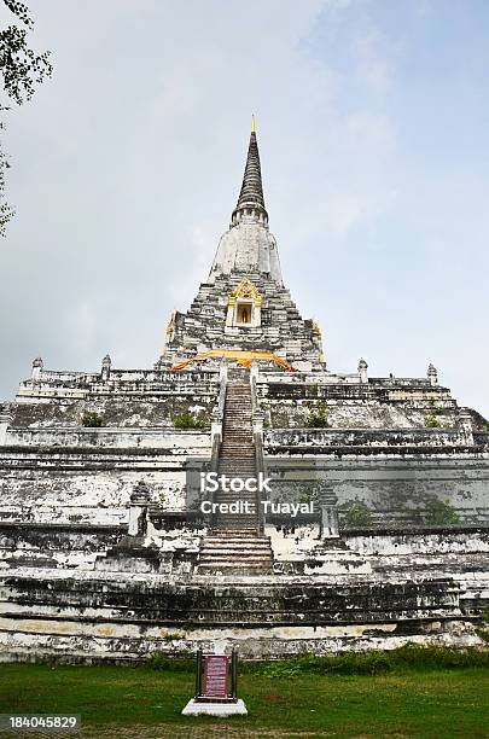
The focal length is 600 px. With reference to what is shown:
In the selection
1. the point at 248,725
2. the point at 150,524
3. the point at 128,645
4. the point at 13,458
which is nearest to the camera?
the point at 248,725

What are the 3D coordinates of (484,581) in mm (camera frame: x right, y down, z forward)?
(4312, 3803, 10836)

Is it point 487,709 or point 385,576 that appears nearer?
point 487,709

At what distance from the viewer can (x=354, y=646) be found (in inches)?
386

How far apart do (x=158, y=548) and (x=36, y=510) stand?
5660 mm

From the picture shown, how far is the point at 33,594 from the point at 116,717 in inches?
197

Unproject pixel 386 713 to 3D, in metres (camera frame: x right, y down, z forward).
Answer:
(1.56, 3.77, 6.62)

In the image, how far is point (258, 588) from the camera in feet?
34.2

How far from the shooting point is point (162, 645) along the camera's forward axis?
963cm

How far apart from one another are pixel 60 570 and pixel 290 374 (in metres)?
16.8

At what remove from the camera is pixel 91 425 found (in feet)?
69.3

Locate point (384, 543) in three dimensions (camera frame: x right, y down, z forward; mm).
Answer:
(3305, 4118, 14250)

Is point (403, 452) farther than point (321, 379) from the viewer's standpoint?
No

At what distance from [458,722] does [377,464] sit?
12606mm

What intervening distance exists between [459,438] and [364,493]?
15.3ft

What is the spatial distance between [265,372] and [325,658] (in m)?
18.3

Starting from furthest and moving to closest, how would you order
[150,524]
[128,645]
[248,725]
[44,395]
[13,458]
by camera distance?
1. [44,395]
2. [13,458]
3. [150,524]
4. [128,645]
5. [248,725]

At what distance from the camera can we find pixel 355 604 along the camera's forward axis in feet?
33.9

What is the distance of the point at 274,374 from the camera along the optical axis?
26.5 m

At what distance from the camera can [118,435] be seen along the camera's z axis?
64.5 feet

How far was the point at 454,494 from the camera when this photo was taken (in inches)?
710

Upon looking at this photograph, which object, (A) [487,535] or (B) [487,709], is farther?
(A) [487,535]

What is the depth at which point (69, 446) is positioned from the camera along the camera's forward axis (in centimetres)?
1923
